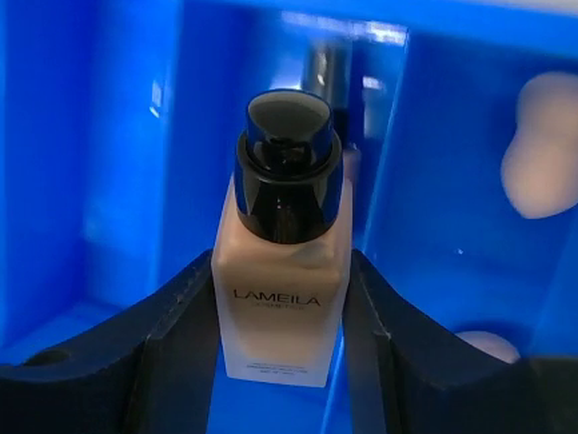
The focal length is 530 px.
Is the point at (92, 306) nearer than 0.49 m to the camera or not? yes
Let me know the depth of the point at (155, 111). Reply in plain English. The distance between the lens and the point at (155, 111) is 0.264 m.
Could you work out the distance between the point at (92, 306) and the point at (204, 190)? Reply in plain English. The real-world distance between the point at (92, 306) and the point at (204, 190) is approximately 0.124 m.
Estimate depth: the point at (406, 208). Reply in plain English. The depth at the point at (406, 208) is 0.236 m.
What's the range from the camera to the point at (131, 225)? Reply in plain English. The estimated depth of the point at (131, 225) from the camera is 0.288 m.
